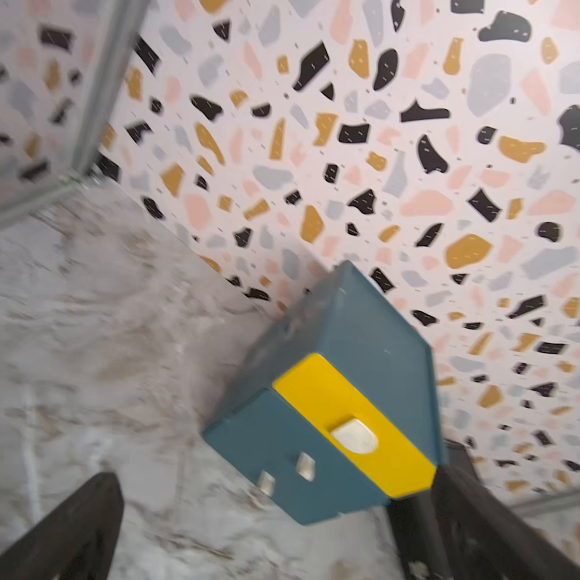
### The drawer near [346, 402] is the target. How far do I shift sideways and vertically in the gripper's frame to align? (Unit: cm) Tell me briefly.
Shift 6.4 centimeters right and 12.8 centimeters down.

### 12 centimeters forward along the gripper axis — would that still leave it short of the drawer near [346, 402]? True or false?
true

